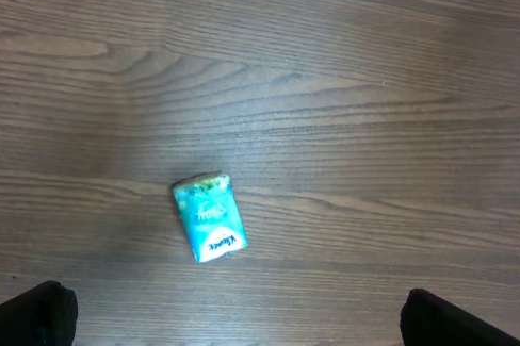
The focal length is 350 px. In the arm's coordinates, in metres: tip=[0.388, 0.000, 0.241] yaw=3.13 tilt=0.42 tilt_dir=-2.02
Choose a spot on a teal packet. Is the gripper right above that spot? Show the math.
Teal packet: pixel (202, 194)
Where the gripper would land: (189, 201)
Gap right in the image ~ 0.012 m
Gap up in the image ~ 0.006 m
Image right, in the arm's axes = (cos(yaw), sin(yaw)) = (cos(3.13), sin(3.13)) = (-1.000, 0.012)
Image up, in the arm's axes = (-sin(yaw), cos(yaw)) = (-0.012, -1.000)
Move = gap right * image right + gap up * image up = 0.012 * (-1.000, 0.012) + 0.006 * (-0.012, -1.000) = (-0.012, -0.006) m
Target = tip + move = (0.388, 0.000) + (-0.012, -0.006) = (0.376, -0.006) m
Distance to move = sqrt((-0.012)**2 + (-0.006)**2) = 0.013 m
Lined up (within 0.02 m)? 0.013 < 0.02, so yes
